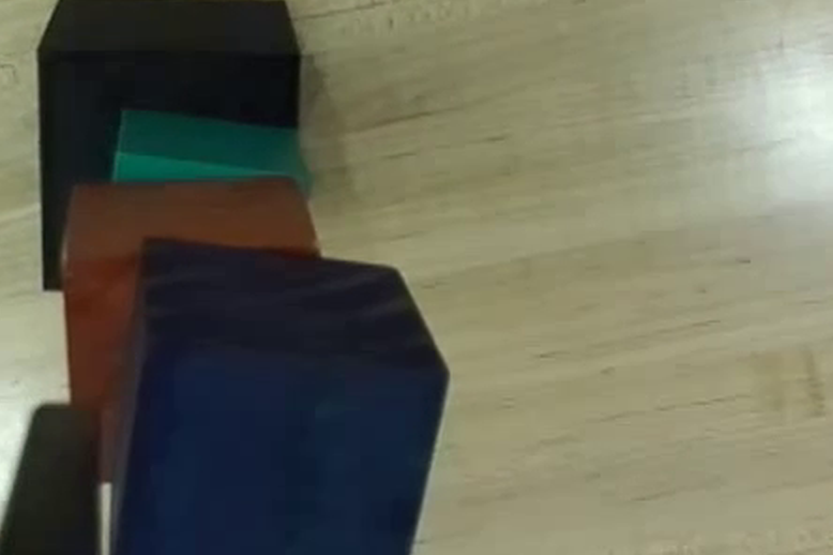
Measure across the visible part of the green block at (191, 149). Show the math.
Actual size ≈ 4.5 cm
Edges: (116, 145), (301, 156)
Apparent size = √((301 − 116)² + (156 − 145)²) = 185 px
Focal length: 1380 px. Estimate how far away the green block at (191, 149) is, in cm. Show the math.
Depth = focal length × actual size ÷ apparent size = 1380 × 4.5 ÷ 185 = 33.6 cm
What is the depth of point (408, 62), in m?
0.41
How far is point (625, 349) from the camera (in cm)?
44.8
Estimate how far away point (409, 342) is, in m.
0.22
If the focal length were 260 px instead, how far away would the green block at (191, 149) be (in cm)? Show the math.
Depth = focal length × actual size ÷ apparent size = 260 × 4.5 ÷ 185 = 6.3 cm
